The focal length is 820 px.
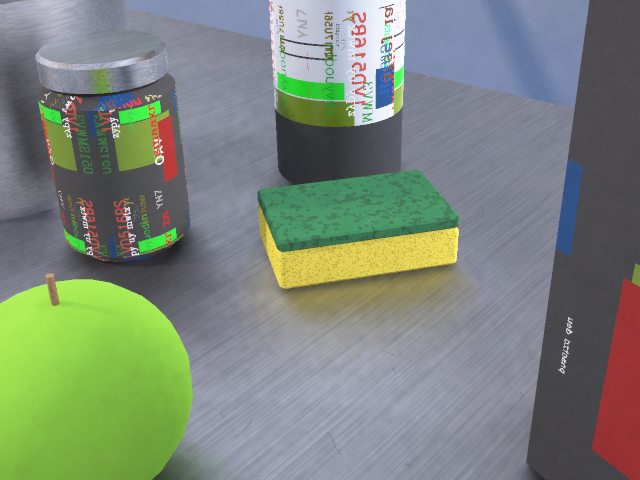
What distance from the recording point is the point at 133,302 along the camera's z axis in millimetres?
263

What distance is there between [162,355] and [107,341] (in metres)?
0.019

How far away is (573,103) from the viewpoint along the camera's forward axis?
753 mm

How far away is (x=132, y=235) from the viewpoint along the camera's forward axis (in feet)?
1.311

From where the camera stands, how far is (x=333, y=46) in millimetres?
434

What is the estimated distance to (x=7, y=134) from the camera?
433mm

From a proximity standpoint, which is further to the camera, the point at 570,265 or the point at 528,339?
the point at 528,339

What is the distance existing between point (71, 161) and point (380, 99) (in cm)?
17.2

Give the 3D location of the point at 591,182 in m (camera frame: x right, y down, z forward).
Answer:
(0.074, -0.016, 0.224)

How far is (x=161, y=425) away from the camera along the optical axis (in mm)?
251

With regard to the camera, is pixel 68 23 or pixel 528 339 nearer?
pixel 528 339

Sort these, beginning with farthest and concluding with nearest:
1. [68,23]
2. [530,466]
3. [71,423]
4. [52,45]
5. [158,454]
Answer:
1. [68,23]
2. [52,45]
3. [530,466]
4. [158,454]
5. [71,423]

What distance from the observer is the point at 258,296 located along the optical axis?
1.253 feet

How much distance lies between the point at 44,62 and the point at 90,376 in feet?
0.610

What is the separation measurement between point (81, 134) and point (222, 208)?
10.7 centimetres

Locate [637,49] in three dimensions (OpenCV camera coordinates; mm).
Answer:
(77, -46, 199)

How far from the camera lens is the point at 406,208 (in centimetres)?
39.8

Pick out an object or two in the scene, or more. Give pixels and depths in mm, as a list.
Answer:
- sponge [356, 228]: 381 mm
